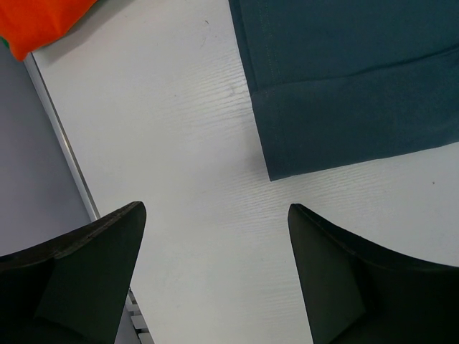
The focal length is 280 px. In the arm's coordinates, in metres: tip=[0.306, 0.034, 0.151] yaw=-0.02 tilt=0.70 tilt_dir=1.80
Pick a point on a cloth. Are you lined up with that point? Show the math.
Cloth: at (353, 79)
Going straight down, the gripper lands at: (249, 166)
Offset right in the picture ≈ 0.088 m
Offset up in the picture ≈ 0.080 m
Picture right, in the arm's axes = (cos(yaw), sin(yaw)) = (cos(-0.02), sin(-0.02)) = (1.000, -0.020)
Picture up, in the arm's axes = (-sin(yaw), cos(yaw)) = (0.020, 1.000)
Move = offset right · picture right + offset up · picture up = 0.088 · (1.000, -0.020) + 0.080 · (0.020, 1.000) = (0.090, 0.078) m
Target = tip + move = (0.306, 0.034) + (0.090, 0.078) = (0.396, 0.112) m
Distance to move = √(0.090² + 0.078²) = 0.119 m
Lined up (within 0.02 m)? 0.119 ≥ 0.02, so no
